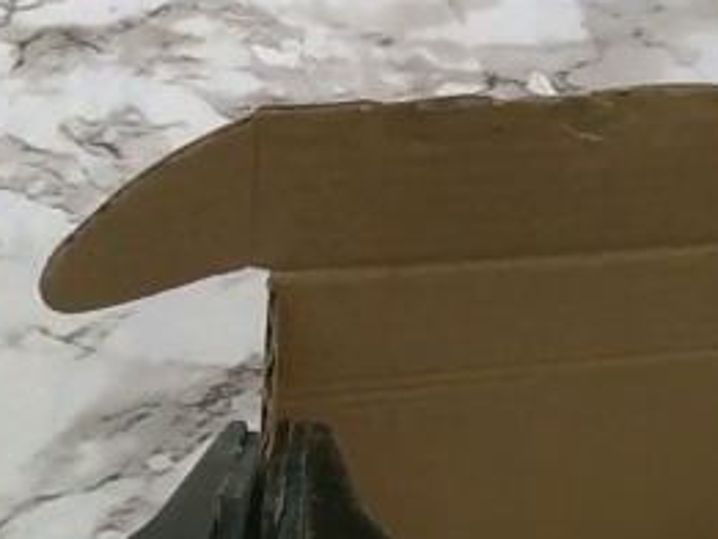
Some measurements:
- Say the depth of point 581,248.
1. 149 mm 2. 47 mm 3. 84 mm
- 1.
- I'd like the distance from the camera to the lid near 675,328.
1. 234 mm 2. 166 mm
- 2.
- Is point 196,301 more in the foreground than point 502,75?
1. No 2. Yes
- 2.
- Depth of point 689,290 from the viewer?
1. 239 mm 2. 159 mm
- 2.
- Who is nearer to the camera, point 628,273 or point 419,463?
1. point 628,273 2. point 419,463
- 1.
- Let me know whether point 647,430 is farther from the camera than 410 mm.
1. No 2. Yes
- 1.
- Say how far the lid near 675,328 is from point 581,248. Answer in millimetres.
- 27 mm
